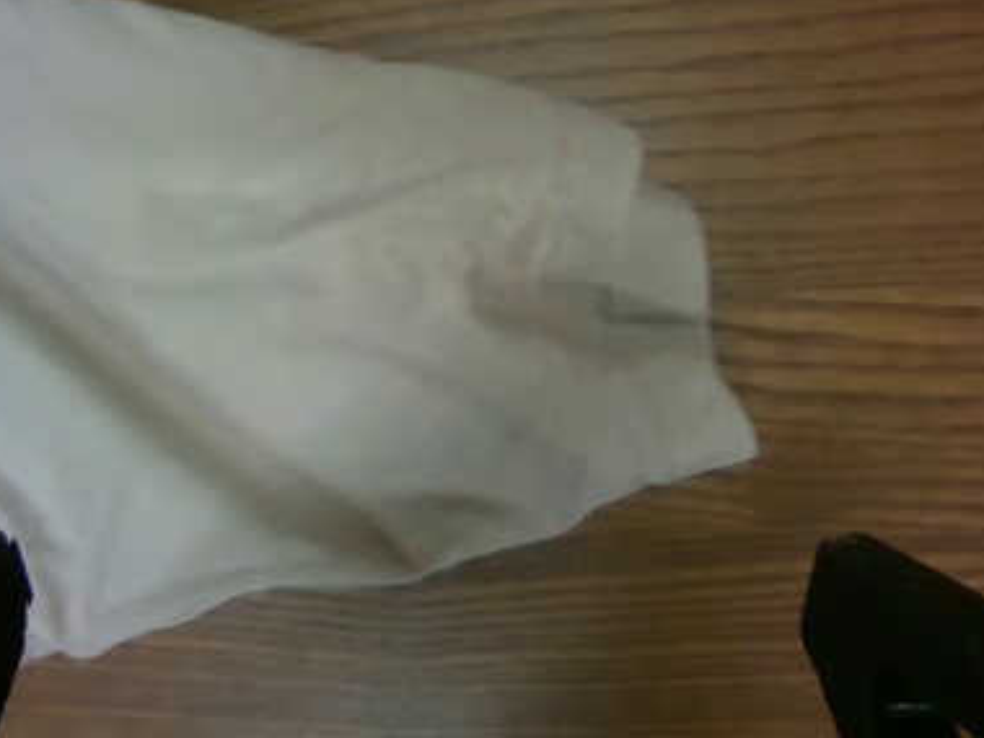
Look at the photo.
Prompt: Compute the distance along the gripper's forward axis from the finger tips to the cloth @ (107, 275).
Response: Around 0.176m to go.

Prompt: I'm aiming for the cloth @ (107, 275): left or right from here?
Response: It's left for the cloth @ (107, 275).

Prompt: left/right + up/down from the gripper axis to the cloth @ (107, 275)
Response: Move 0.101m to the left and 0.045m down.

